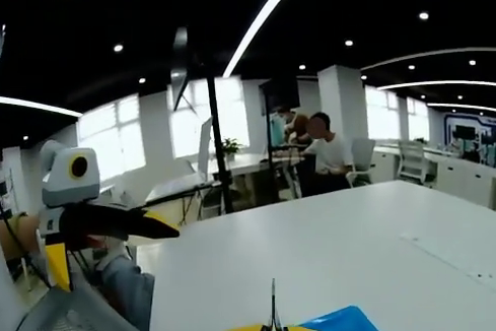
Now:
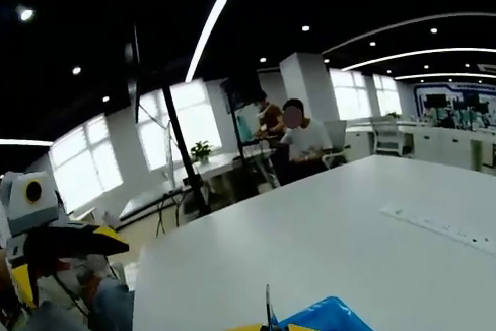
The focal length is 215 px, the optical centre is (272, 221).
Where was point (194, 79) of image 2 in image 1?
[232, 76]
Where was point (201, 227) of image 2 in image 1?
[225, 226]
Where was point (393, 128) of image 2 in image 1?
[419, 154]
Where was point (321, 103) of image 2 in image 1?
[352, 118]
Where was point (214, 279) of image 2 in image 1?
[238, 275]
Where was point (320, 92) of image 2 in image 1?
[353, 108]
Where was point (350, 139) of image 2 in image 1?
[376, 159]
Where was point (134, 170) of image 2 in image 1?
[159, 154]
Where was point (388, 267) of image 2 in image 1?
[401, 288]
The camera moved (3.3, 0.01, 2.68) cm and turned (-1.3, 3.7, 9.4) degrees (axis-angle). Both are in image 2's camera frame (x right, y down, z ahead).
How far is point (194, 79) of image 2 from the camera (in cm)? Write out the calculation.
In image 1: (232, 76)
Lens distortion: too large to triangulate
Estimated depth ≈ 350.9 cm
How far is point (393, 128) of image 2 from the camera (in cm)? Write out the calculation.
In image 1: (419, 154)
Lens distortion: too large to triangulate
Estimated depth ≈ 216.0 cm
